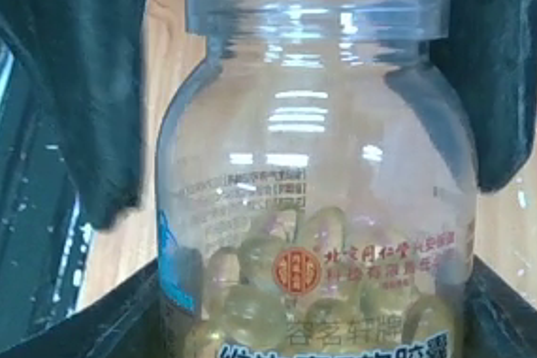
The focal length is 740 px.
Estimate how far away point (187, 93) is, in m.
0.114
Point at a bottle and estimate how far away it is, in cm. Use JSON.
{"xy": [315, 292], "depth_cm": 10.3}
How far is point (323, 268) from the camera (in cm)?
10.3
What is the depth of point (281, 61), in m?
0.105
